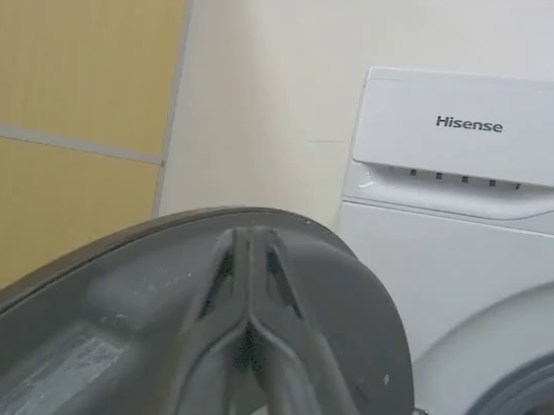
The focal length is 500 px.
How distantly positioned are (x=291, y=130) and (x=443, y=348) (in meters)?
0.723

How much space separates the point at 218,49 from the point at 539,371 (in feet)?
3.225

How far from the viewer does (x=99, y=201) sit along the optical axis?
0.967 meters

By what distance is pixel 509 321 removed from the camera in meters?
0.447

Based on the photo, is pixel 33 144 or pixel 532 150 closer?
pixel 532 150

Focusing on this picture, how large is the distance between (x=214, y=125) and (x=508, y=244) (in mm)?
840

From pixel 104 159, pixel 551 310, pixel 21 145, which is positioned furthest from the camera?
pixel 104 159

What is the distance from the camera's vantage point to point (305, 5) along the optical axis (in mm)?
1139

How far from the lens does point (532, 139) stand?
452mm

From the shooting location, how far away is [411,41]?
3.512 feet

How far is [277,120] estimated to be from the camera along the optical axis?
3.698 ft

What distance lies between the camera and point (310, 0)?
3.726 ft

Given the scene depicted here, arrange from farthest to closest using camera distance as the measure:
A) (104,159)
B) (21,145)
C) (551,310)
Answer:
(104,159) → (21,145) → (551,310)

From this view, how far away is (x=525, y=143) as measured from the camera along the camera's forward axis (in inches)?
17.82

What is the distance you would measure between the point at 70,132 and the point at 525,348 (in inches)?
30.14

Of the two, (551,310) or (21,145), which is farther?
(21,145)

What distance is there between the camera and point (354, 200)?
0.490m

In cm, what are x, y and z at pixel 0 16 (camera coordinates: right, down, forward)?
(-40.2, -27.7, 70.5)

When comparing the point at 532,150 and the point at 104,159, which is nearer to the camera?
the point at 532,150

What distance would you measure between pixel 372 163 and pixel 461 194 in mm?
88

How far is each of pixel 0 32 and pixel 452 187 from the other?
661 mm

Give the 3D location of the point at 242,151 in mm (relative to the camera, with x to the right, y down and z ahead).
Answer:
(-80, -128, 1143)

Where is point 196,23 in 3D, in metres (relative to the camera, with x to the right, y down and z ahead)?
(-0.198, -0.445, 1.205)
